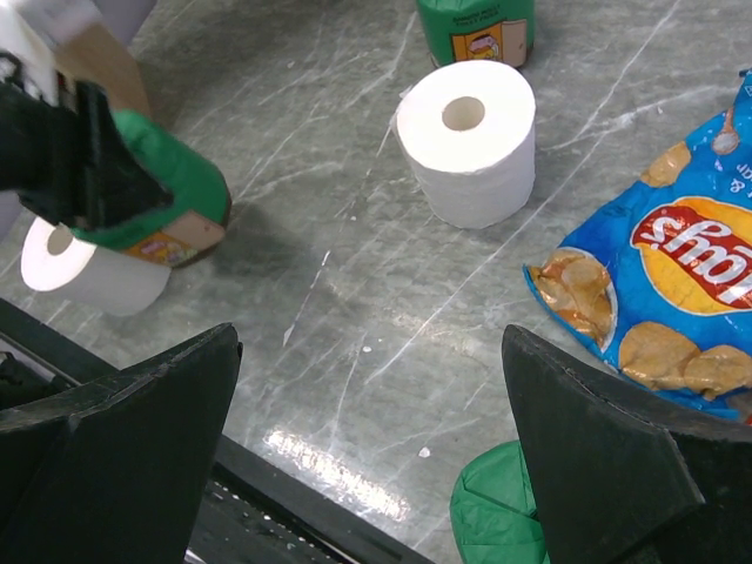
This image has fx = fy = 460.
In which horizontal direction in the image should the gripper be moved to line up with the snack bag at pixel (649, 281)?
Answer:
Right
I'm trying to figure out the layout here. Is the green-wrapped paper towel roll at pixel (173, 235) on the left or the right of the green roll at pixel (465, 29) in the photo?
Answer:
Left
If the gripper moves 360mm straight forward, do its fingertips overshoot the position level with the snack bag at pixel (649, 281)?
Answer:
Yes
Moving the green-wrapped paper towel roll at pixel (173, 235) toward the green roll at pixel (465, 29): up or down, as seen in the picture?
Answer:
Up
